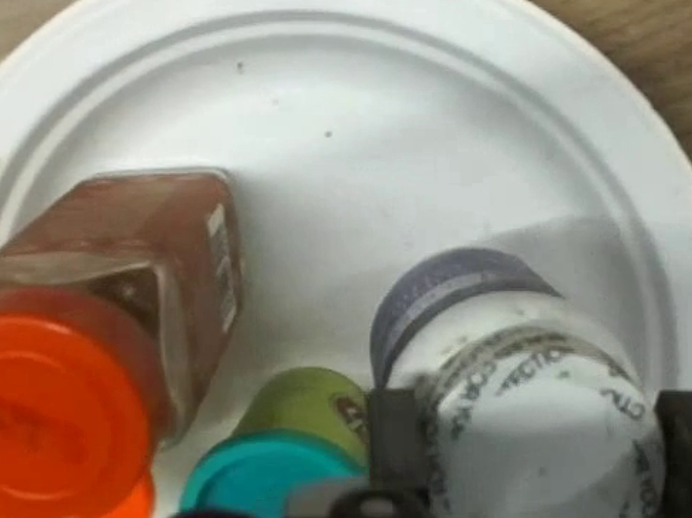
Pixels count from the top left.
Operator: Estimate depth: the clasped cap at (x=547, y=466). I need it in centimetres. Format: JSON
Robot: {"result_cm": 15.9}
Operator: At what distance from the camera does pixel (x=303, y=115) appear in centimetres? Format: JSON
Robot: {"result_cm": 27.1}
Operator: How far is pixel (x=364, y=155) from where the picture was taken in centimetres? Format: JSON
Robot: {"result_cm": 27.3}
